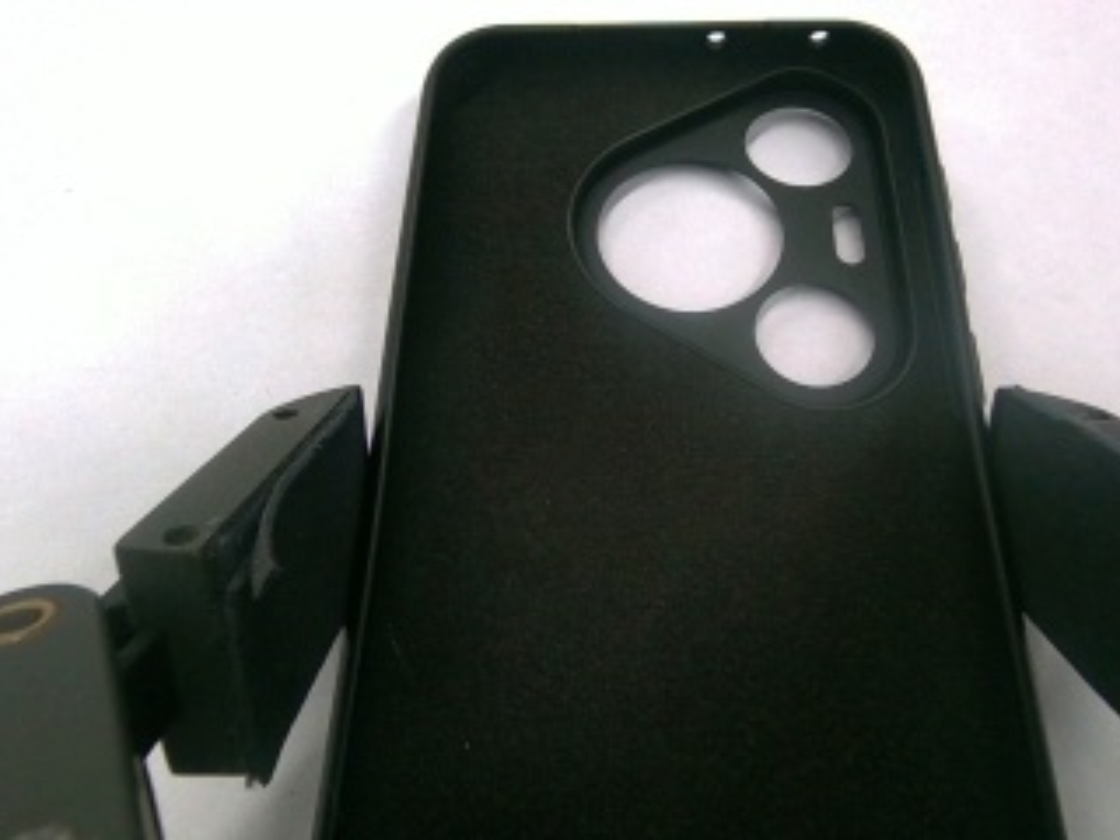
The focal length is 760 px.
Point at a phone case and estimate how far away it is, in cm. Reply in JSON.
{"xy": [691, 631], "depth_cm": 8.3}
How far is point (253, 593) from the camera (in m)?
0.06
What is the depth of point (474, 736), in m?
0.08
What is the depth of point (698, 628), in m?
0.08
